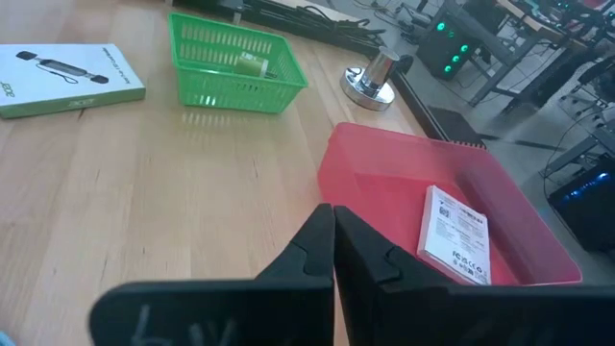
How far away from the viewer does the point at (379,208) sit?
37.1 cm
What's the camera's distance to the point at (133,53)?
37.8 cm
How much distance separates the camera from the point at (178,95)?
36.0 cm
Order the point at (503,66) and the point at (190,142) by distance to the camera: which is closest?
The point at (190,142)
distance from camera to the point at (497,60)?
297.4 cm
